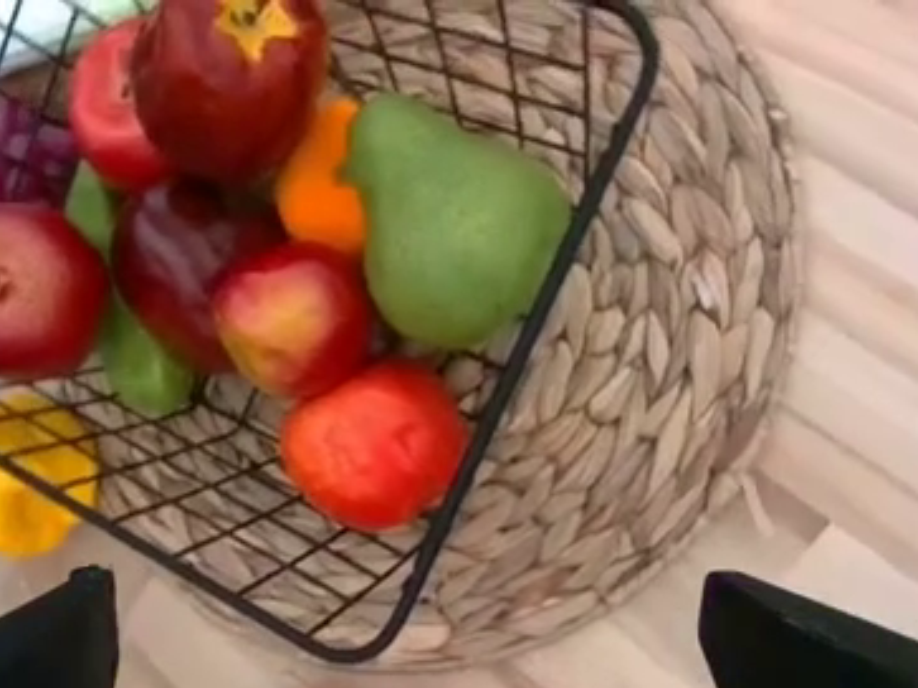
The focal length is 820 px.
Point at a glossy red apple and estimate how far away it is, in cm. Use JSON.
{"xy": [292, 292], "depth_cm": 31.1}
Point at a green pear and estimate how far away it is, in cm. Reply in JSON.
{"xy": [466, 203], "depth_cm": 28.0}
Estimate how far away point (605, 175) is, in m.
0.24
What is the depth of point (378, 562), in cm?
39.8
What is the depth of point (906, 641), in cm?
8.3
